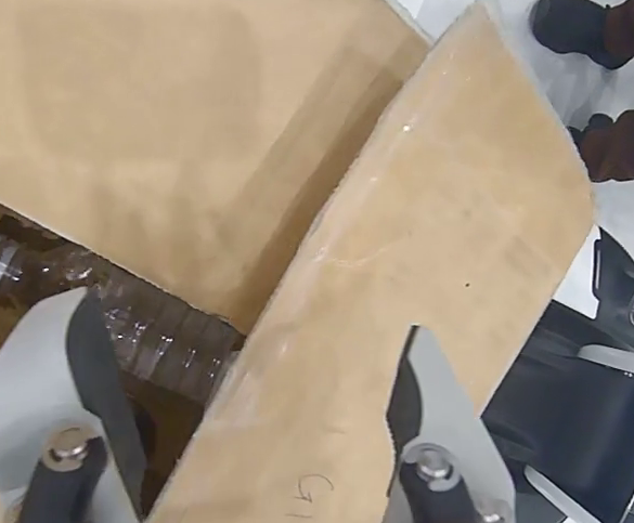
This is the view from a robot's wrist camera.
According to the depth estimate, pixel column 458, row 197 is 18.3 cm from the camera.
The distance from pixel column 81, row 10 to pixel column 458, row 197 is 13.0 cm.
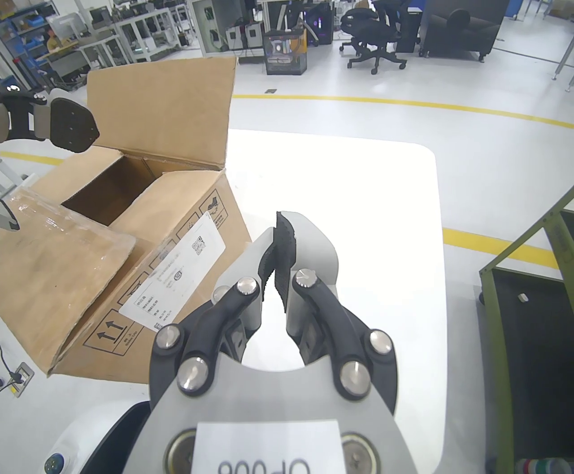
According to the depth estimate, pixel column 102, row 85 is 30.1 cm from the camera.
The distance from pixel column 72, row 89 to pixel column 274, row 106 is 438.0 cm.
